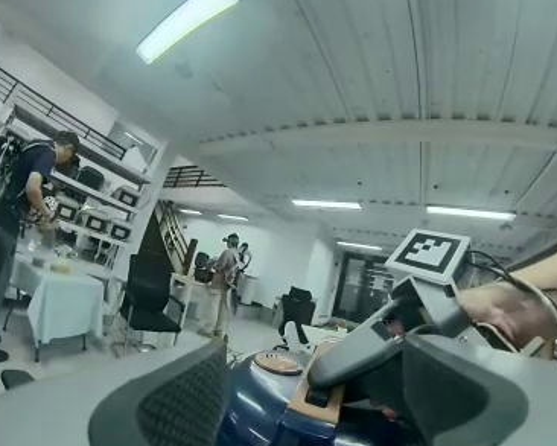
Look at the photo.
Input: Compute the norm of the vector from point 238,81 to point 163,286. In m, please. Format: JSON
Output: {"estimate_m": 2.28}
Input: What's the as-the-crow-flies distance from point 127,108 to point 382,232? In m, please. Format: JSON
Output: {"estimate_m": 5.32}
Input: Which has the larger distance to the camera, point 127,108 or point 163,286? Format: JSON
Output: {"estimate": "point 127,108"}
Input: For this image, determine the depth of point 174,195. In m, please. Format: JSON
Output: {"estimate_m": 6.02}
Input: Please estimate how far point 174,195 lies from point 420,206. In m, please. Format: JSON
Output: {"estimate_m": 5.81}
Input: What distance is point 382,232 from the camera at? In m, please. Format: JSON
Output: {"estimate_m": 4.96}
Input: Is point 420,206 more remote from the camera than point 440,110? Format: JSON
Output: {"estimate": true}
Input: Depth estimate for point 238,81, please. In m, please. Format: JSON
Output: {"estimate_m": 2.20}
